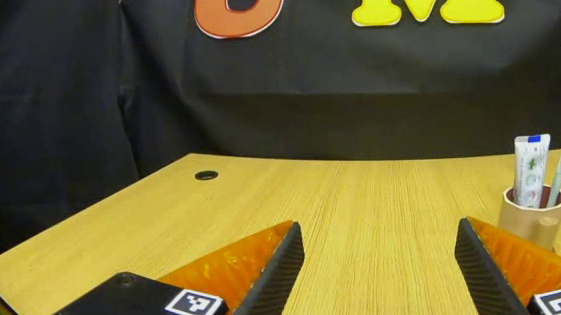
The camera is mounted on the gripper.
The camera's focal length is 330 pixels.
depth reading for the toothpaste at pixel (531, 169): 251 mm
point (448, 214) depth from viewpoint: 423 mm
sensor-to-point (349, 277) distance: 339 mm
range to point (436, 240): 369 mm
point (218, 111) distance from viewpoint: 780 mm
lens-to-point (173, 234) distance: 459 mm
